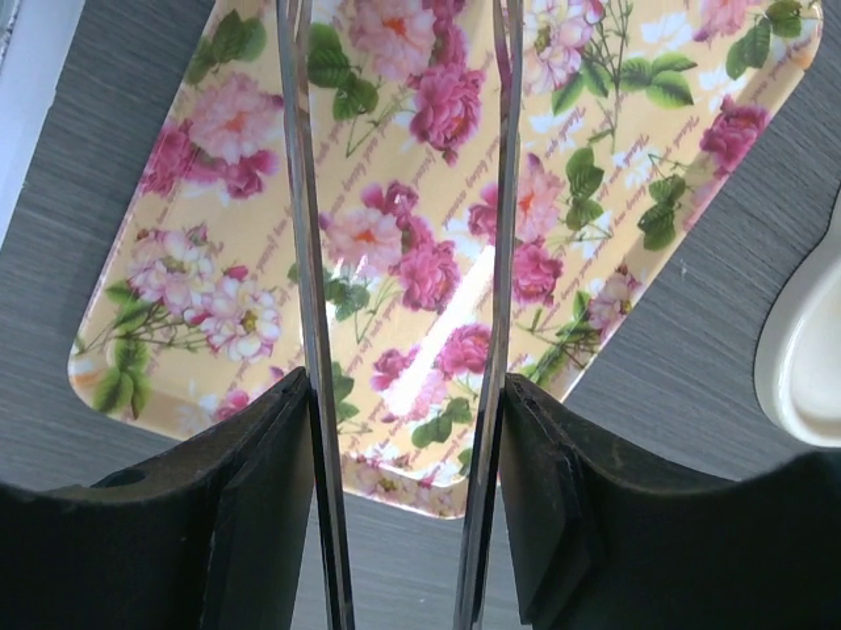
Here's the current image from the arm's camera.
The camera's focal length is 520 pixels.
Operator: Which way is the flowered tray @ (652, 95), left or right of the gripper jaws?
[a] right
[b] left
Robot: [a] right
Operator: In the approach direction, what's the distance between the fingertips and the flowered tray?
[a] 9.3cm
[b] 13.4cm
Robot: [b] 13.4cm
